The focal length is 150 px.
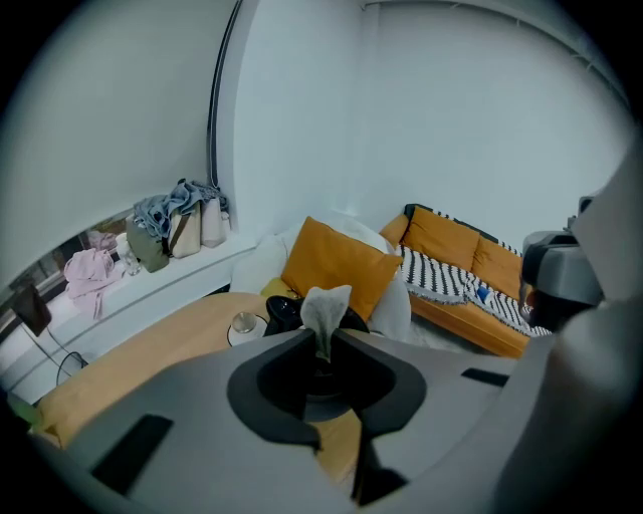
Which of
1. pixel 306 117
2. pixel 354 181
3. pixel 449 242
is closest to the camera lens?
pixel 306 117

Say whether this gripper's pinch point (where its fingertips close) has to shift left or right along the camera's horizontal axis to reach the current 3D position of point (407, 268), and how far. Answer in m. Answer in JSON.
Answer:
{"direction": "right", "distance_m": 0.450}

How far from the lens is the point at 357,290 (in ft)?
1.815

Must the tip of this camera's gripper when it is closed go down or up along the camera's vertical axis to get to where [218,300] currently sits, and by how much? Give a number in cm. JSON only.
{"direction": "down", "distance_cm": 6.2}

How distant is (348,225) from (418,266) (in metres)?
0.458

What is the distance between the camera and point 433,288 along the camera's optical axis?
634mm

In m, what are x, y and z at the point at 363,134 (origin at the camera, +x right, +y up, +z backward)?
(0.347, 1.028, -1.032)

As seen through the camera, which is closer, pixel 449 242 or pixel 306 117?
pixel 306 117

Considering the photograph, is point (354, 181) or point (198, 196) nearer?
point (198, 196)

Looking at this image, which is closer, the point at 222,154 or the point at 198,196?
the point at 198,196

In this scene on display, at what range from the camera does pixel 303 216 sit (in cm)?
111.2

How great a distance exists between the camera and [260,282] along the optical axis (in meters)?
0.756

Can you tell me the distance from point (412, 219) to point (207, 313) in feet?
3.979

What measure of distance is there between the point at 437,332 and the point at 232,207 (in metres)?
1.418

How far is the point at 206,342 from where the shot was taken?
25.6 cm

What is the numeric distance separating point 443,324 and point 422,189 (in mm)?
954

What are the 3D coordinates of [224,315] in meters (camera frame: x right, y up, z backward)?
(-0.234, -0.142, -0.317)

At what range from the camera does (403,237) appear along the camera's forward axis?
0.971 metres

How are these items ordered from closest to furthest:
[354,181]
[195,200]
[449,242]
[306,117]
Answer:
[195,200], [306,117], [449,242], [354,181]

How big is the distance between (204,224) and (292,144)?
64.3cm

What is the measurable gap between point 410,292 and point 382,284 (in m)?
0.284

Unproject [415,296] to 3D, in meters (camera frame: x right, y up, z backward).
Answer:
(0.470, -0.197, -0.675)

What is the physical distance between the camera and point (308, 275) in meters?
0.685

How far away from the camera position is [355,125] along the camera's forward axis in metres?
1.027

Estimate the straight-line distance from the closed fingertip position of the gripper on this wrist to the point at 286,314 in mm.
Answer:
51

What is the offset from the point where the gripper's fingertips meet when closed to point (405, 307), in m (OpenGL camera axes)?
(0.314, -0.140, -0.412)

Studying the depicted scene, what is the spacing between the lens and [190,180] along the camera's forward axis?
0.608 meters
